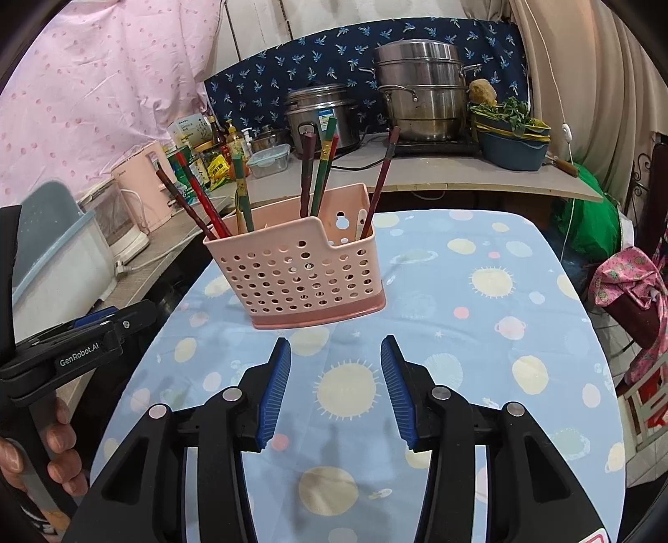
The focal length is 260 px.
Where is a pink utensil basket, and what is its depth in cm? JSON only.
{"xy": [291, 277], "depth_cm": 28.4}
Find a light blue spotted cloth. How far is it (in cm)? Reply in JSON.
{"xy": [483, 306], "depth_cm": 28.5}
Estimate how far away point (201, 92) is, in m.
0.880
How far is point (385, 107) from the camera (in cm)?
66.6
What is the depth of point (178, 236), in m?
0.526
